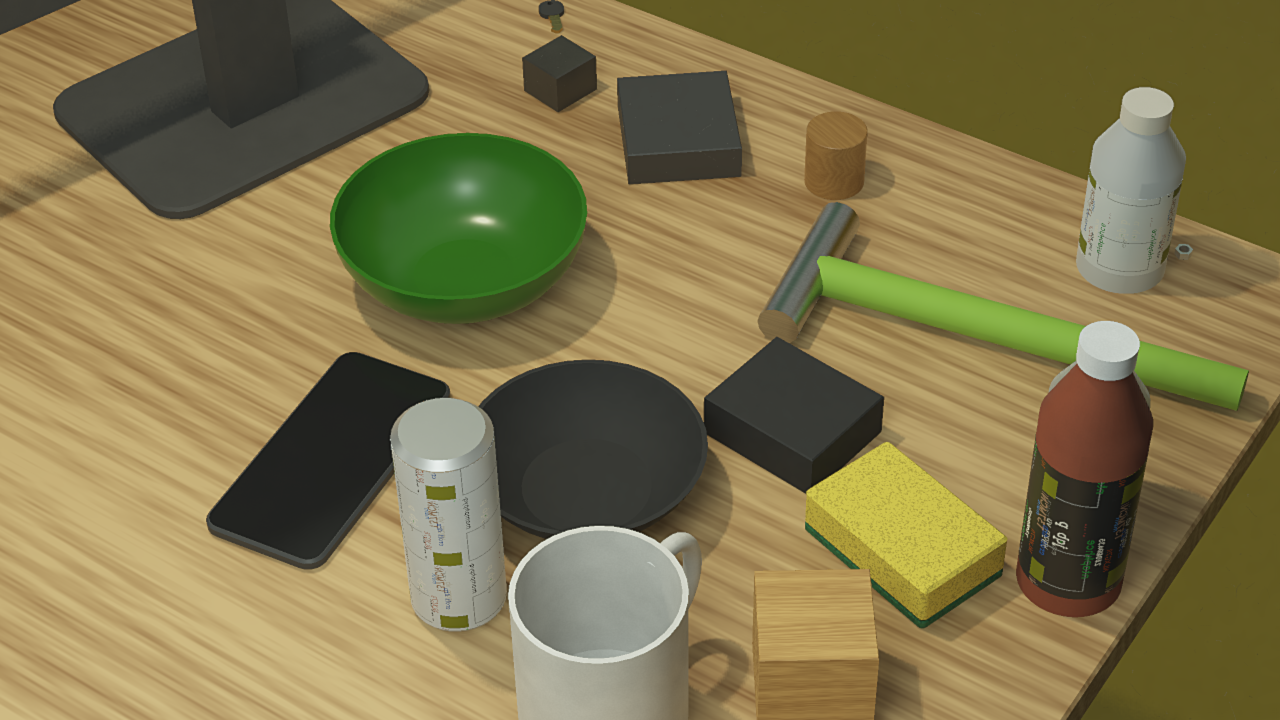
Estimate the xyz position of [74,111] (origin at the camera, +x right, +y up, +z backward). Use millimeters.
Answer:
(-386, 170, -1603)

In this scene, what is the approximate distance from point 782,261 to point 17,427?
483 mm

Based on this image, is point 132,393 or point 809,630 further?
point 132,393

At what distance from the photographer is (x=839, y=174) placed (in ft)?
5.001

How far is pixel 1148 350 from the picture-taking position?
1396 mm

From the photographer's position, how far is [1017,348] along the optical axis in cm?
142.4

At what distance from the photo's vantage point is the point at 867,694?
1.206 metres

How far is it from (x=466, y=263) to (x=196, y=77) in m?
0.275

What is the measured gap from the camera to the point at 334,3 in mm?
1691

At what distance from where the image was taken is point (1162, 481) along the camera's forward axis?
4.442 ft

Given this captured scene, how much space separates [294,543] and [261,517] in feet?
0.095

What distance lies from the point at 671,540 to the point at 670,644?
7.3 cm

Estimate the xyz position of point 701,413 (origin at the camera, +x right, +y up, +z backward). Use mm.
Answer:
(37, -32, -1399)

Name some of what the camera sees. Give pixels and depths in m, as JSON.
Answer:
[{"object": "bowl", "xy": [459, 226], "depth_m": 1.517}, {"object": "box", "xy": [793, 415], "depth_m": 1.353}]

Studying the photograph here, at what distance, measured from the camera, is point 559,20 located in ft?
5.524

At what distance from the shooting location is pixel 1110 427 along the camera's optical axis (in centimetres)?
119.0

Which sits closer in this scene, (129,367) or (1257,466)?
(129,367)

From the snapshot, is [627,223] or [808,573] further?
[627,223]
